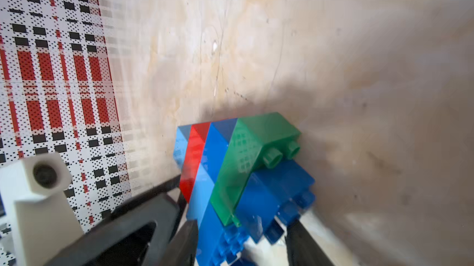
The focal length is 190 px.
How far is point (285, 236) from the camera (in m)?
0.096
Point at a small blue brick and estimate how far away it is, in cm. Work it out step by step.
Position in the image: (183, 130)
Edges: (177, 163), (184, 125)
Size in the image = sqrt((184 - 177)^2 + (163 - 125)^2) = 39 px
Actual size: about 3.2 cm
Distance from the camera = focal length * actual size / size in the image = 190 * 3.2 / 39 = 15.6 cm
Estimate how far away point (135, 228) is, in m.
0.121
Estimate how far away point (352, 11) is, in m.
0.077
